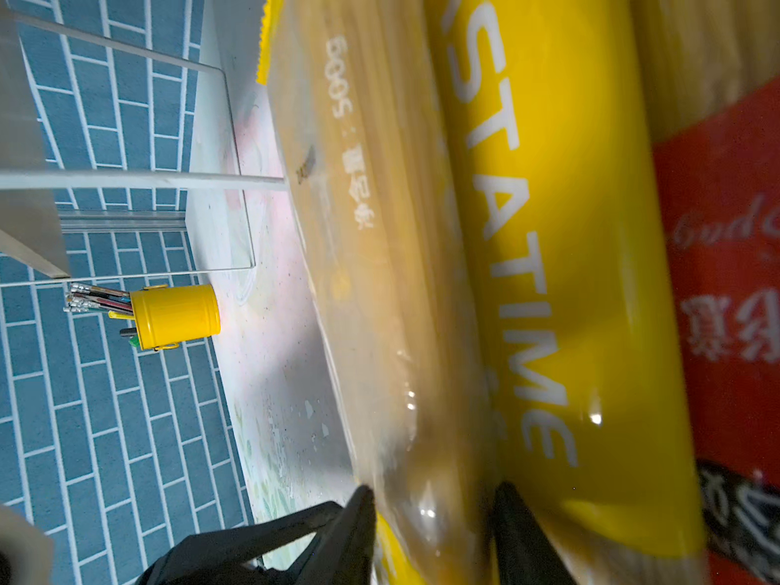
Relative to the gripper's current aim, how far over and up or down is the wide PASTATIME bag at pixel column 771, row 77, in inches?
Answer:
Right: 2.2 in, up: 3.7 in.
how far away is the wide PASTATIME bag at pixel column 771, row 77 from the camera in this shot
Use inches.
Answer:
Approx. 2.1 in.
